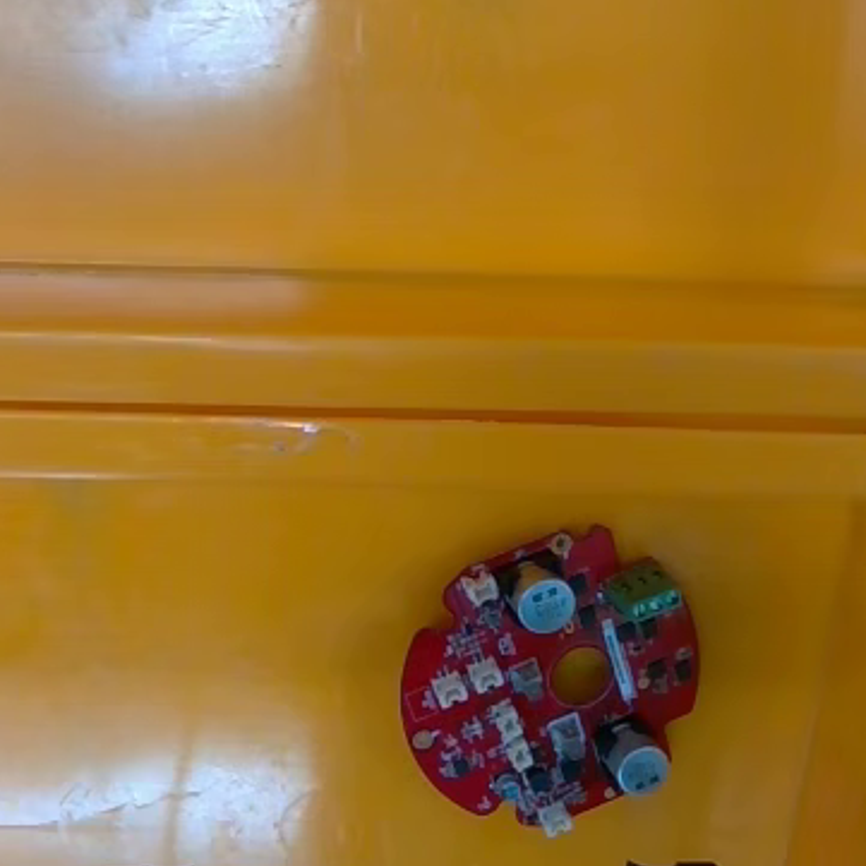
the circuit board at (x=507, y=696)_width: 9.0 cm
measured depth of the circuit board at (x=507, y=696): 27.1 cm
